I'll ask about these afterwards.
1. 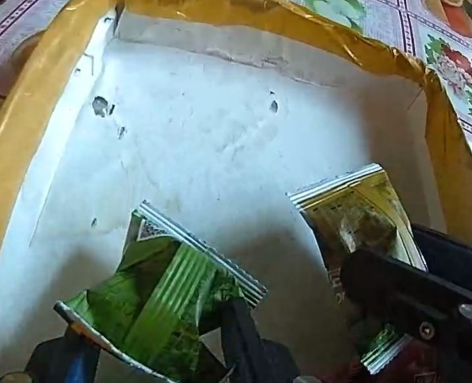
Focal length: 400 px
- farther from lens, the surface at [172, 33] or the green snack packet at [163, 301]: the surface at [172, 33]
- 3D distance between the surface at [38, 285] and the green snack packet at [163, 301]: 5.9 centimeters
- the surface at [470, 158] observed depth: 16.5 centimeters
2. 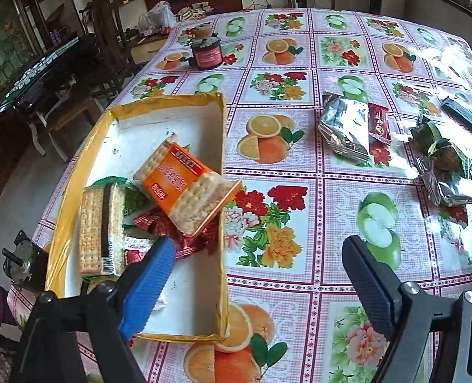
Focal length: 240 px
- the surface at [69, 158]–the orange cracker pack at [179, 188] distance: 152.5 centimeters
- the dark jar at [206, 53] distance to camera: 38.7 centimeters
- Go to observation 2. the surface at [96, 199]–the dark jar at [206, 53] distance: 33.0 centimeters
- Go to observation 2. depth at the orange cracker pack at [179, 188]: 20.2 centimeters
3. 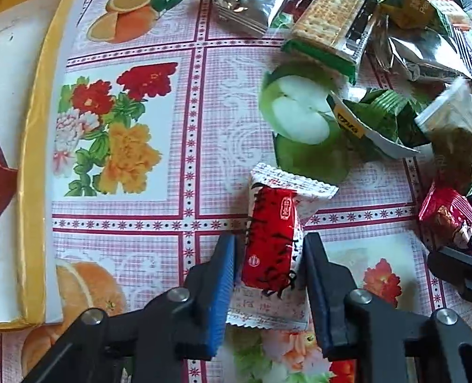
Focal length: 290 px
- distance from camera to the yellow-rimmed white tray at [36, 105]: 12.4 centimeters
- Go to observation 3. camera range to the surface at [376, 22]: 15.1 centimeters
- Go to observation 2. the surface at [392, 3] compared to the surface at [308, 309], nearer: the surface at [308, 309]
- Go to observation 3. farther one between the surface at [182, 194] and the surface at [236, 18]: the surface at [236, 18]
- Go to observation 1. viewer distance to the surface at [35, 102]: 12.4 centimeters
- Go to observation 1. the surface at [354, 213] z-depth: 13.2 centimeters
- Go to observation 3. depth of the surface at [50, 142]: 14.3 centimeters
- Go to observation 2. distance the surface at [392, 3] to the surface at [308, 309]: 224.4 centimeters
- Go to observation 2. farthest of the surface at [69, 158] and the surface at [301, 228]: the surface at [69, 158]
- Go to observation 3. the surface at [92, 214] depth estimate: 13.5 centimeters
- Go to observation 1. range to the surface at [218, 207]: 16.2 centimeters
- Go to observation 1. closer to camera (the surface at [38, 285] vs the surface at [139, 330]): the surface at [139, 330]
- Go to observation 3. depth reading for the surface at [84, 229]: 13.2 centimeters
